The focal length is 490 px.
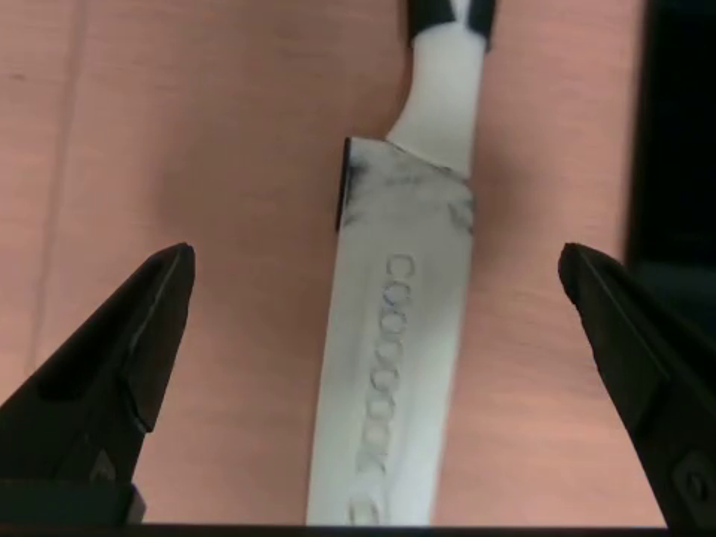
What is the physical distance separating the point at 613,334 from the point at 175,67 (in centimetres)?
15.8

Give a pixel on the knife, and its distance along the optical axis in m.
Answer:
[400,299], 0.153 m

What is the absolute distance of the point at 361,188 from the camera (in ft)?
0.51

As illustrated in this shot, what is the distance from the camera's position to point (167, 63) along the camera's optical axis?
0.17m

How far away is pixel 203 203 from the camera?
16.4 centimetres

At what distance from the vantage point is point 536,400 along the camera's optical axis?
0.17 metres

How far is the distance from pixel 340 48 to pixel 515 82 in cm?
6.4

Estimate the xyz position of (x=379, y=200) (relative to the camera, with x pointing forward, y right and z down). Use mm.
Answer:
(154, 7, -21)

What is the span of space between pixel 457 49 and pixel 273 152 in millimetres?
69

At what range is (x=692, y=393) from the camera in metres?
0.08

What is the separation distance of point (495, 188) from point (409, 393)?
3.03 inches

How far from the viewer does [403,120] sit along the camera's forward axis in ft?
0.51

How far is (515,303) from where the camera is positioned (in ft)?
0.56

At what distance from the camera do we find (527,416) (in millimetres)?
169

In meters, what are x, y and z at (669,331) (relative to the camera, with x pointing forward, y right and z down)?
(0.094, 0.060, 0.012)
